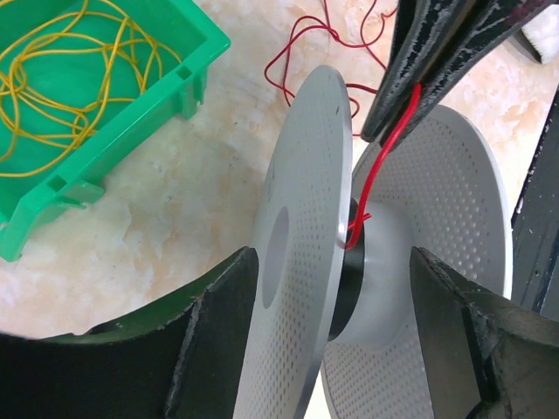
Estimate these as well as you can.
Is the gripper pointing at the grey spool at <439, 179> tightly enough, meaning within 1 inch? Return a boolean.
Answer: False
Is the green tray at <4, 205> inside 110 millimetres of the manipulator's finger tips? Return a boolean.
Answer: False
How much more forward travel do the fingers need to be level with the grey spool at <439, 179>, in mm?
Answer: Approximately 36 millimetres
